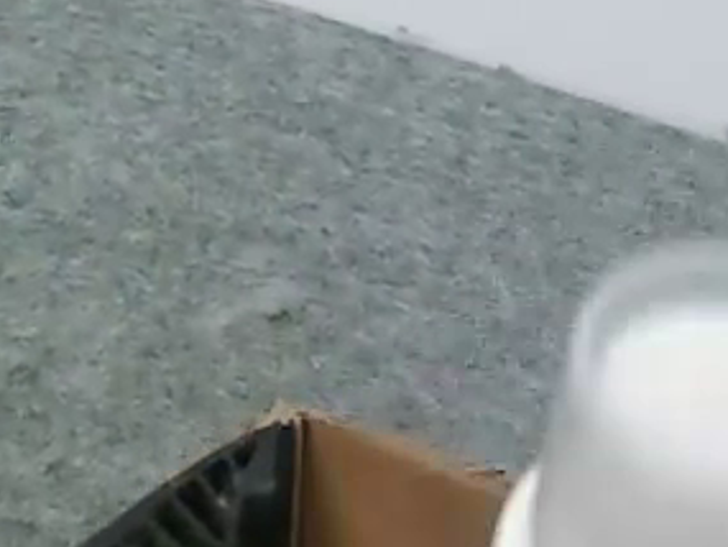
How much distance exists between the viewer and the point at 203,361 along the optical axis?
0.247 m

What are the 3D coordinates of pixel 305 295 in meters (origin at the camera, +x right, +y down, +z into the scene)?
(-0.013, 0.005, 0.259)

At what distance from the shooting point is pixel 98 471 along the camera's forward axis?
0.229 m

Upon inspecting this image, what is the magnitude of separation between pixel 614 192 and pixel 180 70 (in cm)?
11.7

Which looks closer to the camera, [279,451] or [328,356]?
[279,451]

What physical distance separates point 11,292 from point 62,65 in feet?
0.238

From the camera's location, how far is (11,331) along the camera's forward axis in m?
0.249

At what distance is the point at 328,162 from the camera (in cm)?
28.6

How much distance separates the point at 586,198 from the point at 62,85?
0.445 feet

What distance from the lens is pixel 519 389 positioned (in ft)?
0.808

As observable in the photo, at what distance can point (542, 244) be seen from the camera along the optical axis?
0.905 ft

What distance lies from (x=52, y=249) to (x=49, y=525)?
2.76 inches

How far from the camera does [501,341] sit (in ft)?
0.839

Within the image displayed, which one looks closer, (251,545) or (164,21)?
(251,545)

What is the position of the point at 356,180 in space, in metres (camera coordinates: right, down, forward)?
(-0.002, -0.023, 0.283)

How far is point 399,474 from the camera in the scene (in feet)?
0.589

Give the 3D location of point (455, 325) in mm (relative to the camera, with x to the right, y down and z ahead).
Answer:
(21, 12, 257)

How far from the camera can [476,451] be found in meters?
0.234

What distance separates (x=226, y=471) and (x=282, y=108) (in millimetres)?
185

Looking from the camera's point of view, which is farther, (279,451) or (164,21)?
(164,21)

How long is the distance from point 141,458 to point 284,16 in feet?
0.469
